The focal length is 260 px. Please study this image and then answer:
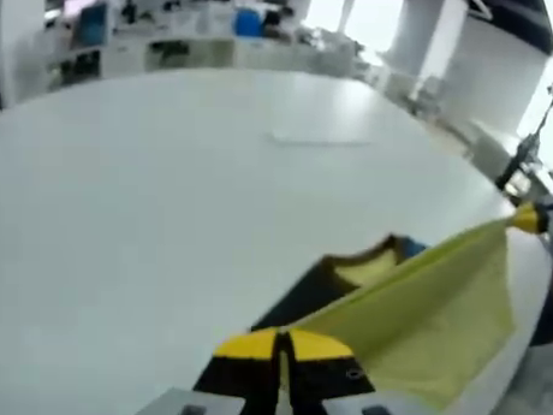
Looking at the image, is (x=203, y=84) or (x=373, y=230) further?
(x=203, y=84)

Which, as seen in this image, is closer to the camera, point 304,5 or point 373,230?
point 373,230

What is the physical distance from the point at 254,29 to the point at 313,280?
2.440 meters

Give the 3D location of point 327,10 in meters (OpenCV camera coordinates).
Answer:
(1.002, -4.026, 3.995)

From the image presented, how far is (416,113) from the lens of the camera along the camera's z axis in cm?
317.9

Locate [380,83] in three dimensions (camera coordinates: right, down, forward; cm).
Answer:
(116.9, -142.8, 251.2)

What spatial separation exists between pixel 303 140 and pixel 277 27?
224.1 centimetres

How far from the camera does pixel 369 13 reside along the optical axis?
12.028ft

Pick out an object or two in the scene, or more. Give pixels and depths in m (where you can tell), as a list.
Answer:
- white worktop (125,219): 0.287 m
- yellow garment (428,314)

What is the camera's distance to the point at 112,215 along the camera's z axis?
0.287 meters

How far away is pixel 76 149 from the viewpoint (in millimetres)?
374

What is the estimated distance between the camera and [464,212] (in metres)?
0.462

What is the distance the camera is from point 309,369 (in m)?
0.075

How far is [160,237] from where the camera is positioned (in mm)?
280

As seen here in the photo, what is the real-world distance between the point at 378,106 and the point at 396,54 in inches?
158.02

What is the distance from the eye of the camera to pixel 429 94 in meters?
3.038

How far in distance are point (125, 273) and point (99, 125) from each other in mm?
399

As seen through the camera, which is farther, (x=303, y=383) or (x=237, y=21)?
(x=237, y=21)
